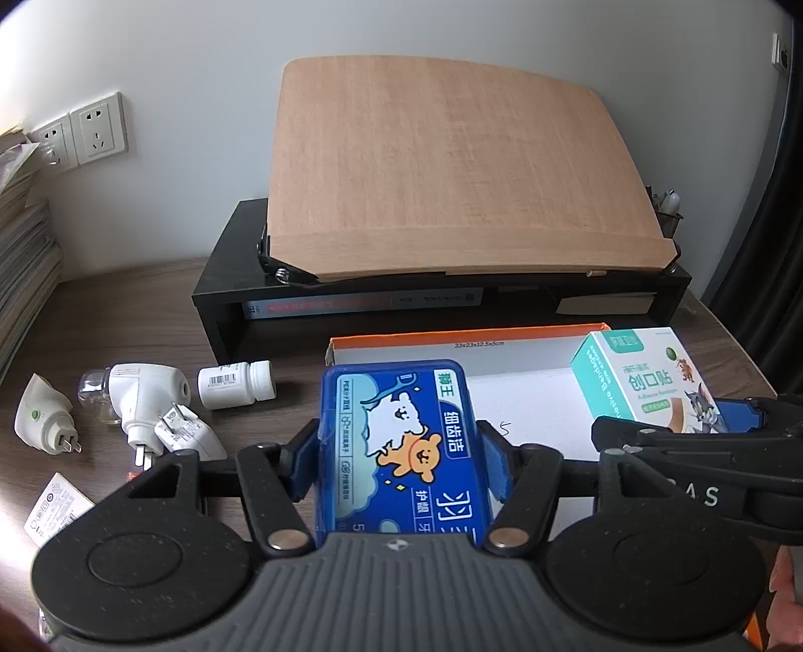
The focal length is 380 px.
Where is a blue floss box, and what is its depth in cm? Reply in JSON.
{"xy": [400, 458], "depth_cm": 11.9}
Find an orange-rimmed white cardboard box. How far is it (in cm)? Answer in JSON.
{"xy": [522, 385], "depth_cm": 27.6}
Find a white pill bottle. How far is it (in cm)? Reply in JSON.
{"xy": [230, 385], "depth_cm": 24.4}
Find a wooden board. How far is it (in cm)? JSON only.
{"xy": [408, 164], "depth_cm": 28.4}
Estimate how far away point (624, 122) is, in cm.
38.8
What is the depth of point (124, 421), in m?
0.202
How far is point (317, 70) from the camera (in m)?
0.300
